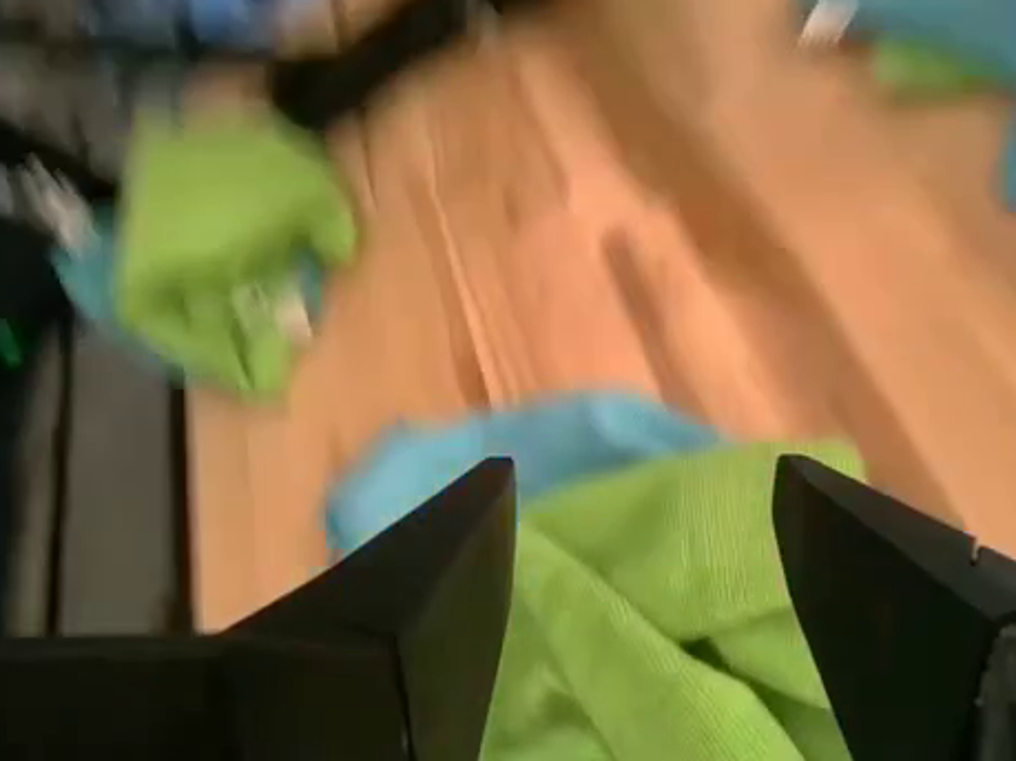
Operator: Which way should the camera pan to bring the green towel at (235, 204) to the middle of the frame: right or left?
[A] left
[B] right
Robot: A
Operator: Assuming grippers parked at each side edge of the image and the closer one picks things up, will the left gripper pick up the green towel at (235, 204)?
[A] no
[B] yes
Robot: B
